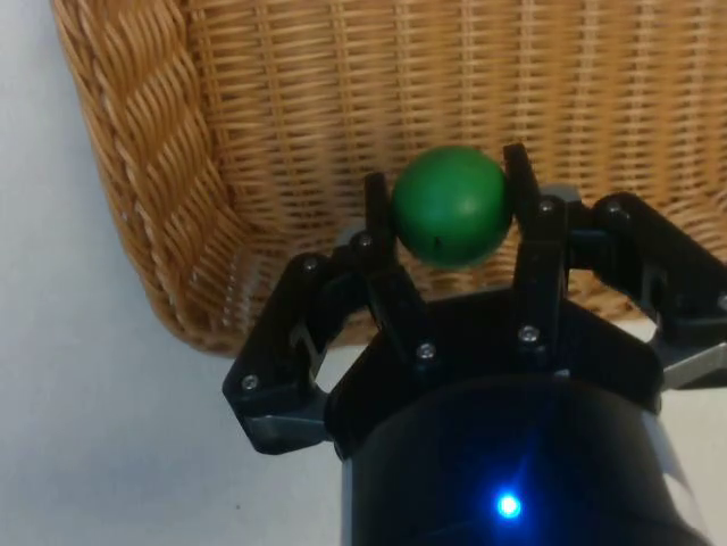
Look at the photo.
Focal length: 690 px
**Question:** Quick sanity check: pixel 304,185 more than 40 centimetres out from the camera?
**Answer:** no

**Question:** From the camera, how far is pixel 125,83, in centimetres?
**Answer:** ~24.5 centimetres

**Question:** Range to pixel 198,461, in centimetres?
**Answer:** ~40.3 centimetres

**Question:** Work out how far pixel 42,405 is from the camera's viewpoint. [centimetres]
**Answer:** ~38.0 centimetres

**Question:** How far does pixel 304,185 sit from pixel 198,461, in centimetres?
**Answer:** ~18.7 centimetres

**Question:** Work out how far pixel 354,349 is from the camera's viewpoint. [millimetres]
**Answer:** ~375 millimetres

